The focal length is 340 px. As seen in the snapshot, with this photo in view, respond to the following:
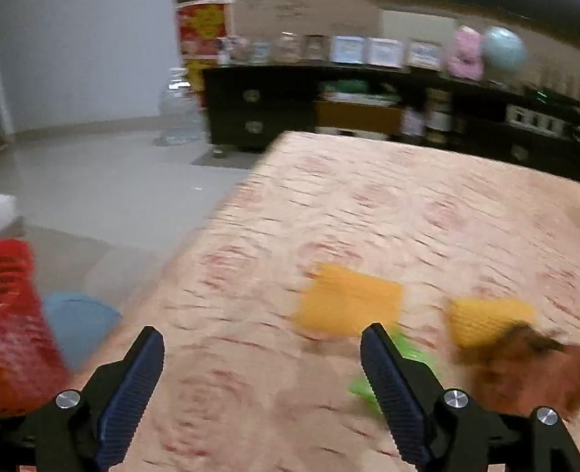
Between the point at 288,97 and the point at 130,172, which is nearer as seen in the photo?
the point at 288,97

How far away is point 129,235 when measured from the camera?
1.11m

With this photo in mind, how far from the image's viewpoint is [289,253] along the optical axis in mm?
339

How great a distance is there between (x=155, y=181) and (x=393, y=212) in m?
1.29

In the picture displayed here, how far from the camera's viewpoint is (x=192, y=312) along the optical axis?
0.899 feet

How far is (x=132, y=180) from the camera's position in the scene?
1.48 metres

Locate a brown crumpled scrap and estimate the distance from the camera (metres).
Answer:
(538, 372), 0.153 metres

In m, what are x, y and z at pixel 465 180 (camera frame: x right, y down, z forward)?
(0.274, -0.087, 0.478)

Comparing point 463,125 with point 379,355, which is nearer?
point 379,355

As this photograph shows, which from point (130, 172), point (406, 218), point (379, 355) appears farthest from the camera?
point (130, 172)

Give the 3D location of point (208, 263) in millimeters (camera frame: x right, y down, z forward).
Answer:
(-79, 26, 328)

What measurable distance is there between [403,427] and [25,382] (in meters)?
0.29

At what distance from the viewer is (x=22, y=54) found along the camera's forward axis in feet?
6.71

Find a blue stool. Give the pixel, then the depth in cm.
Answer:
(83, 319), 41.0 cm

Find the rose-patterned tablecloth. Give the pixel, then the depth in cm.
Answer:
[377,214], 39.9 cm

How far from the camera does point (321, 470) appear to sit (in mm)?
168

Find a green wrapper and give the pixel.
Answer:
(363, 387)

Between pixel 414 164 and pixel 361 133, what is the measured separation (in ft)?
2.99

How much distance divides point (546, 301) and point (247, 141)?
1.40 meters

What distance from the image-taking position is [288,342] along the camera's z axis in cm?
25.0

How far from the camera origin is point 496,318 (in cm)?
23.3
